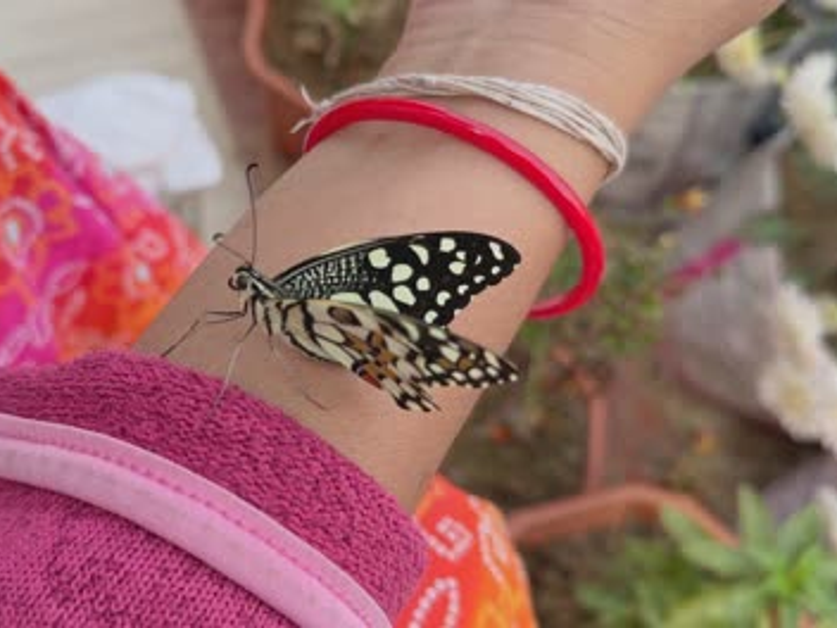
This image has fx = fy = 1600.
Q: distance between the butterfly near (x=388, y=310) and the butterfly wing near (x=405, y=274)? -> 1.0 centimeters.
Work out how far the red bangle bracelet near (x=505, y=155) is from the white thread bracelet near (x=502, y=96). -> 1.3 centimeters.
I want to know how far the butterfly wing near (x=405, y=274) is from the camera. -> 27.2 centimeters.
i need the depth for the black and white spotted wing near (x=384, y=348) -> 26.4 centimeters.
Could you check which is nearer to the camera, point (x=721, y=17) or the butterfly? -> The butterfly.
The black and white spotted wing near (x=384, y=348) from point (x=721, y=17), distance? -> 11.1 centimeters.
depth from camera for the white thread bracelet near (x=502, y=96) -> 29.8 centimeters.
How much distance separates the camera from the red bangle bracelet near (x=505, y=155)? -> 29.3 centimeters.
